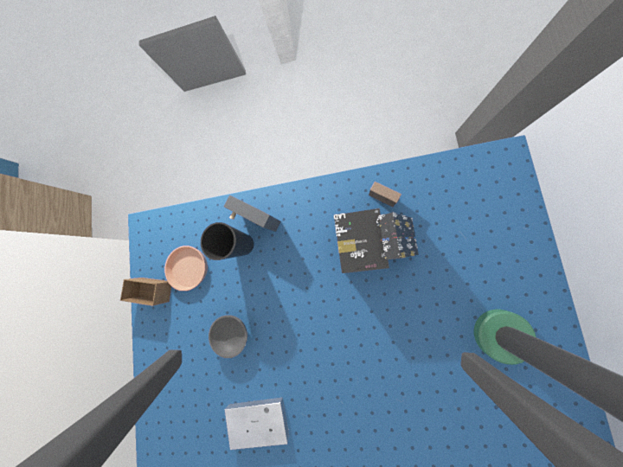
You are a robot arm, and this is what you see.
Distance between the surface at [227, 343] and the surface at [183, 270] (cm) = 20
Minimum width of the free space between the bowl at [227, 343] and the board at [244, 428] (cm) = 10
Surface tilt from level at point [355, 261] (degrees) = 0
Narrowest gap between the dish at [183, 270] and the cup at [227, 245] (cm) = 7
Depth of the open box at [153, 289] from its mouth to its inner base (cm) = 4
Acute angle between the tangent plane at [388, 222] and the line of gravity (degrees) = 60
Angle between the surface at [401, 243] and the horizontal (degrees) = 58
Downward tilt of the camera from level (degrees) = 79
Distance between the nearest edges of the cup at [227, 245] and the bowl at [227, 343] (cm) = 12
